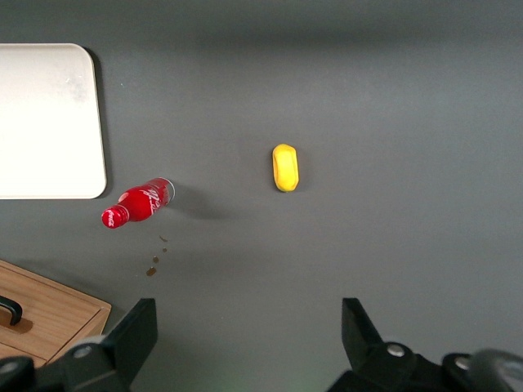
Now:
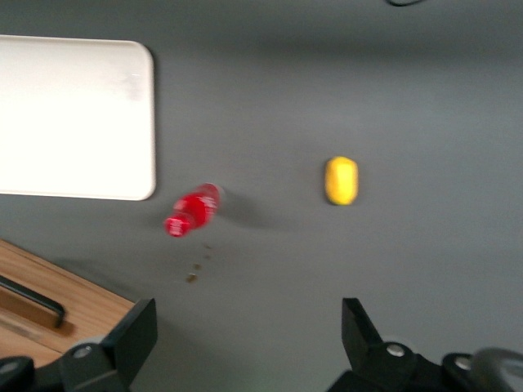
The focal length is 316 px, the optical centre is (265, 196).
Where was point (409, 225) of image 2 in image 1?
[356, 208]
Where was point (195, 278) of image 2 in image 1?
[154, 271]
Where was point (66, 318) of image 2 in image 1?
[24, 316]
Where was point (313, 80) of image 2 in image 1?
[251, 71]
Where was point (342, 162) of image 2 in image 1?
[284, 149]
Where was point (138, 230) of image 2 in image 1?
[95, 228]
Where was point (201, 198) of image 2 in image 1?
[145, 191]
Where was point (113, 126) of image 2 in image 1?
[62, 127]
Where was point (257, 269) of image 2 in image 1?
[213, 259]
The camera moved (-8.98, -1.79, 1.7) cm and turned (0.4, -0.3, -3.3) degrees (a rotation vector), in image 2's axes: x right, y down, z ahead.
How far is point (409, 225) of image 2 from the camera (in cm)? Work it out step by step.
Same point in image 1: (356, 208)
Lens distortion: small
Without the rotation = (356, 208) rotated by (-0.4, 0.3, 3.3) degrees = (357, 216)
Disparity in x = 357 − 409 = -52 px
Pixels from centre = 357 − 265 = 92 px
Depth = (focal length × move right − pixels from centre × move ahead) ÷ disparity = (316 × (-8.98) − 92 × 1.7) ÷ (-52) = (-2837.68 − 156.4) ÷ (-52) = -2994.08 ÷ (-52) = 57.6 cm
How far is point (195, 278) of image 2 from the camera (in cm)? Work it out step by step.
Same point in image 1: (154, 271)
Lens distortion: small
Without the rotation = (154, 271) rotated by (-0.4, 0.3, 3.3) degrees = (151, 267)
Disparity in x = 151 − 195 = -44 px
Pixels from centre = 151 − 265 = -114 px
Depth = (focal length × move right − pixels from centre × move ahead) ÷ disparity = (316 × (-8.98) − (-114) × 1.7) ÷ (-44) = (-2837.68 − (-193.8)) ÷ (-44) = -2643.88 ÷ (-44) = 60.1 cm
